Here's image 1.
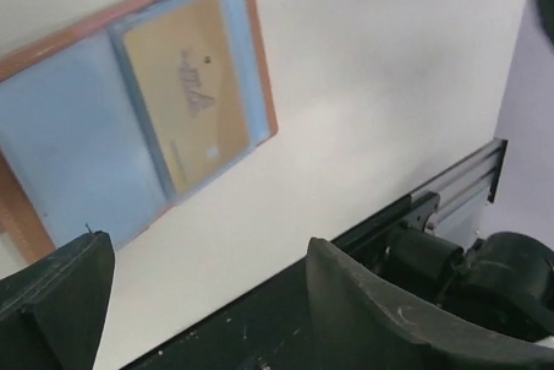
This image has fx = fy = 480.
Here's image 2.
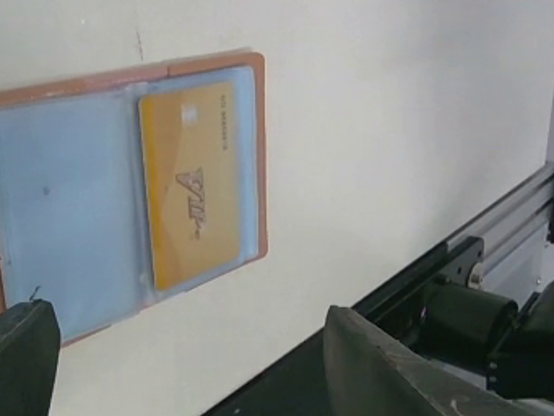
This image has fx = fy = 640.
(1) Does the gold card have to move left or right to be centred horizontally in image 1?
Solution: right
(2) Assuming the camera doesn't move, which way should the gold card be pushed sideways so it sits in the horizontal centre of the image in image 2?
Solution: right
